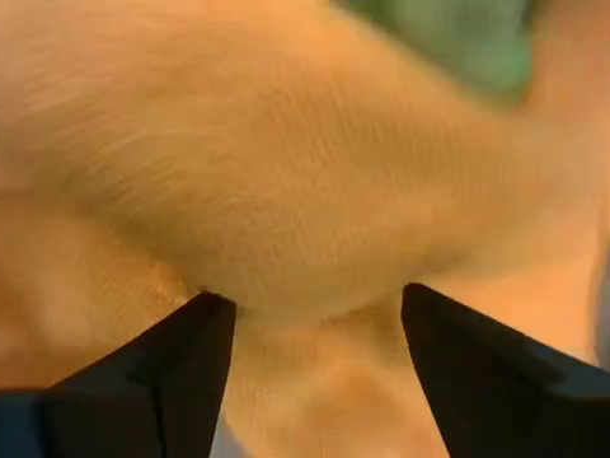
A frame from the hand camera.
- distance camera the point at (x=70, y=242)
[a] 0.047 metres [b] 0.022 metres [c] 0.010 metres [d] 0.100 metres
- d
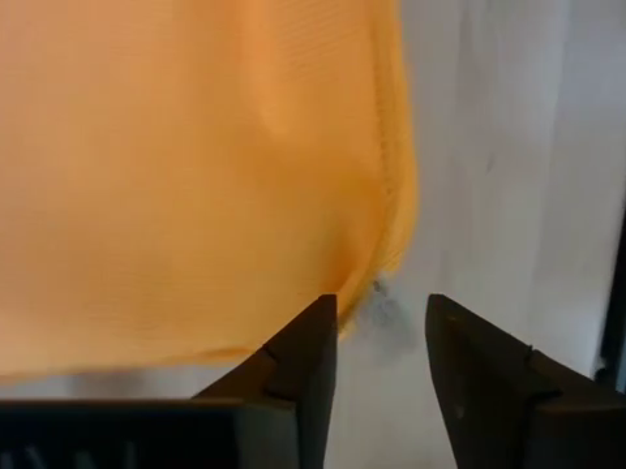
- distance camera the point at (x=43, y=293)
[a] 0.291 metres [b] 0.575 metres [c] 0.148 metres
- c
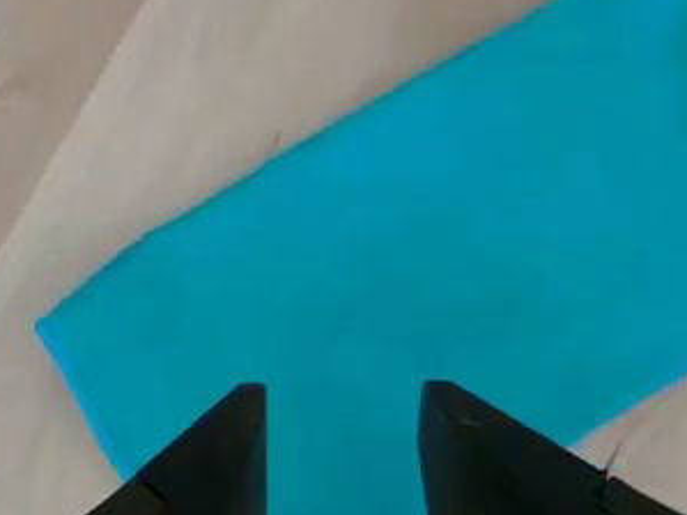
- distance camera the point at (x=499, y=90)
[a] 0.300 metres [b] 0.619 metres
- a
